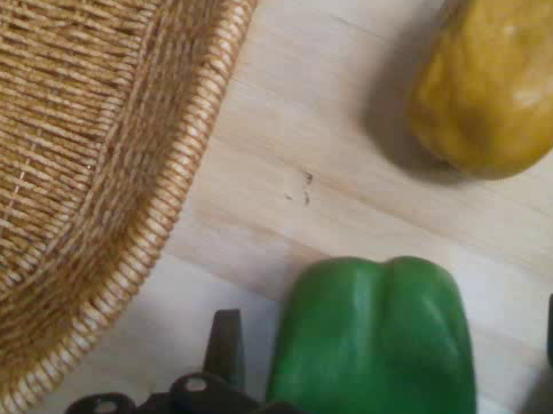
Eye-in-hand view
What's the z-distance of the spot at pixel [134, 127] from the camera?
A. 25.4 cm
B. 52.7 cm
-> A.
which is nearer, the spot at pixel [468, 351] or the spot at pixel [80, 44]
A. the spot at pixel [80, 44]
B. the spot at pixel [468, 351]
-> B.
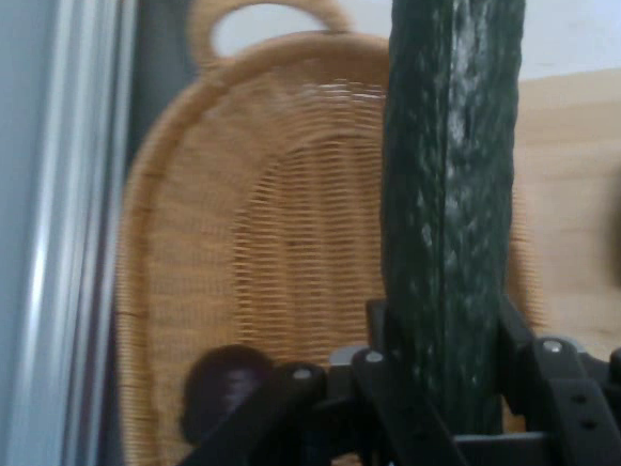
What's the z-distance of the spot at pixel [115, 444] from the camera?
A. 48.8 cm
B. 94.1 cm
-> A.
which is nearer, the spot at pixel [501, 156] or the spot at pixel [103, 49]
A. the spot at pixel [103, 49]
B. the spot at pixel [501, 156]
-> B.
